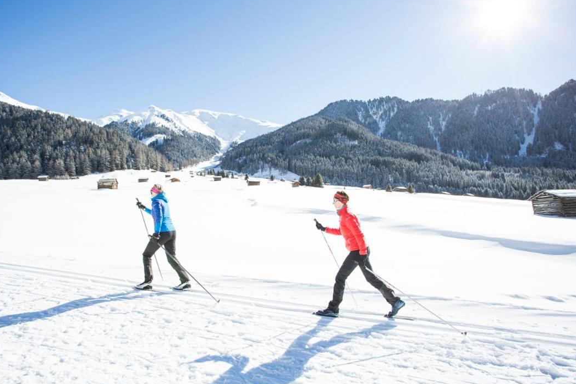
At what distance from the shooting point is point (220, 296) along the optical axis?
6.14 meters

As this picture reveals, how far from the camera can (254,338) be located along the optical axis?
447 cm

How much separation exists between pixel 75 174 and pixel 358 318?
92425mm

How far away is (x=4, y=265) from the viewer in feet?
26.1

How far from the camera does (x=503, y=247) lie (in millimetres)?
12589

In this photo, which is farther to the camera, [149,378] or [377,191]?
[377,191]

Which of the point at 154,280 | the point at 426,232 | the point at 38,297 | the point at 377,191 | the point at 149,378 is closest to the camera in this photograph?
the point at 149,378

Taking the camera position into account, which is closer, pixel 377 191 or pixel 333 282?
pixel 333 282

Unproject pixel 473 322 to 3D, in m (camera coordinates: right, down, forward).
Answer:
(3.28, 2.33, 5.23)

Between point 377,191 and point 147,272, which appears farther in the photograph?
point 377,191

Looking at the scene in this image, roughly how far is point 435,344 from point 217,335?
342 cm

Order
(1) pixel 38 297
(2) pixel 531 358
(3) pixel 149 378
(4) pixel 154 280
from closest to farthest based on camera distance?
(3) pixel 149 378
(2) pixel 531 358
(1) pixel 38 297
(4) pixel 154 280

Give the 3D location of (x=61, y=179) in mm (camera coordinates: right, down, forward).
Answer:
(-51197, -2796, 61149)

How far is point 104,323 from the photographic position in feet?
15.6

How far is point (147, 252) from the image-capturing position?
6482 mm

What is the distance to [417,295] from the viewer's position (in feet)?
21.8

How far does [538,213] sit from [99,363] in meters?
32.3

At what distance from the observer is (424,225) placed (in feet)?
54.1

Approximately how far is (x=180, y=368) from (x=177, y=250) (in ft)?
27.3

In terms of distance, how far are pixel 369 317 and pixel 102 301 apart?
5440mm

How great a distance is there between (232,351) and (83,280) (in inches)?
205

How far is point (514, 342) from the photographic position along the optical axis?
453 centimetres

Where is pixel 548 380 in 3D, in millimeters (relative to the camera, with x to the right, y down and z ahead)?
(3232, 2359, 3709)
